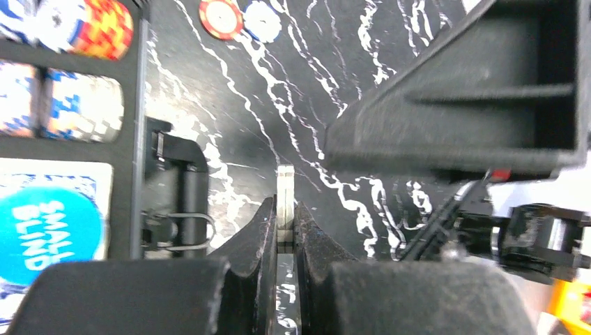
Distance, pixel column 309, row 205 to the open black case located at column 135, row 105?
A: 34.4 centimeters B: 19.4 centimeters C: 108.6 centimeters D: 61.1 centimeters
B
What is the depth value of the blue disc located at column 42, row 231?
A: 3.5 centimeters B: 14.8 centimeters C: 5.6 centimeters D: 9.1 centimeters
B
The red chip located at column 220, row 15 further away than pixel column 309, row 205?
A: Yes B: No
B
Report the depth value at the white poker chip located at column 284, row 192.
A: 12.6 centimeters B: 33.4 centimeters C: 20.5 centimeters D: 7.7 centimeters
A
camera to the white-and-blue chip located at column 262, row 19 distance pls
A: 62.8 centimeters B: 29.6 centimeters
B
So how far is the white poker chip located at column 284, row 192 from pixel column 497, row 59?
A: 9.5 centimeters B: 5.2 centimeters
A
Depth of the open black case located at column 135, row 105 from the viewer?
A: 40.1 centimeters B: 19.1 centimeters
B
